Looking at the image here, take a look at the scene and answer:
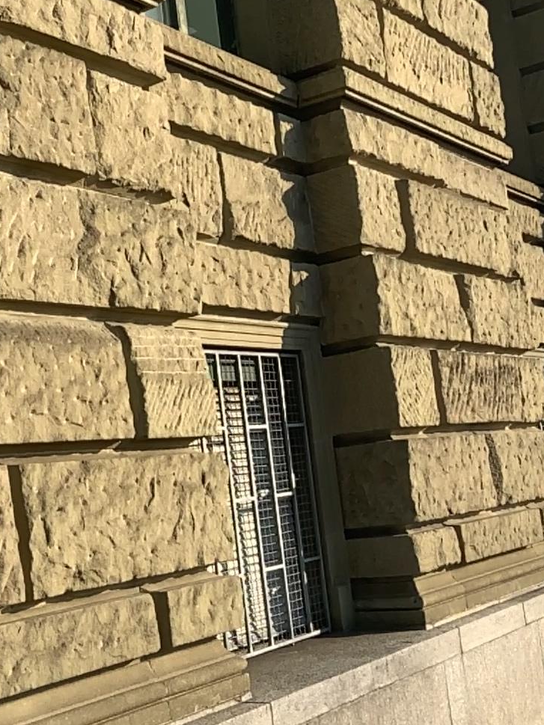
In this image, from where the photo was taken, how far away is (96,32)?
477 centimetres

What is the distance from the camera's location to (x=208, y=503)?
188 inches

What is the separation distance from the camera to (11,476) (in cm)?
383

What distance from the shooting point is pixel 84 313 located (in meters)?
4.31

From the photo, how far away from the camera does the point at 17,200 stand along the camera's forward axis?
415 cm

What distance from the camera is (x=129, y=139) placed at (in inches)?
192

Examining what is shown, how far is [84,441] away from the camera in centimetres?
416

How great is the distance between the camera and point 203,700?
14.6ft
